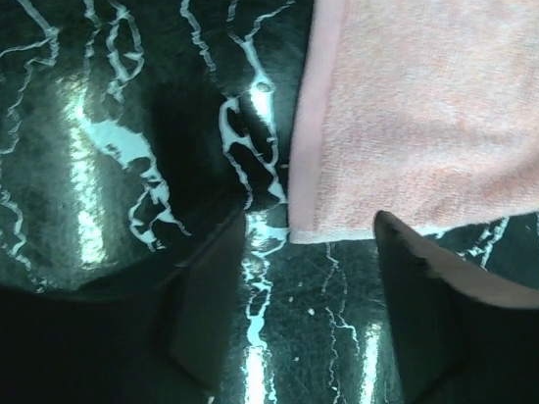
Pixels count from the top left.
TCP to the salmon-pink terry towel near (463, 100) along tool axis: 8 centimetres
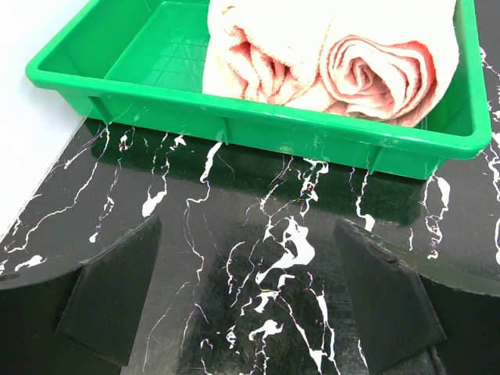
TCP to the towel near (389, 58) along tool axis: 12 centimetres
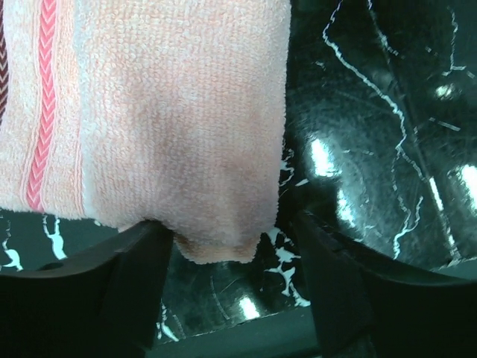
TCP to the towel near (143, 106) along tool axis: 2 centimetres
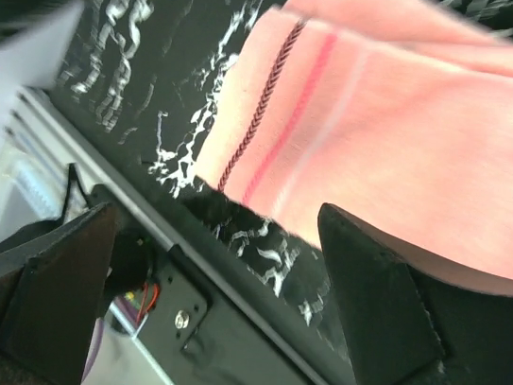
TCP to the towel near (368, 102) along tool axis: 12 centimetres
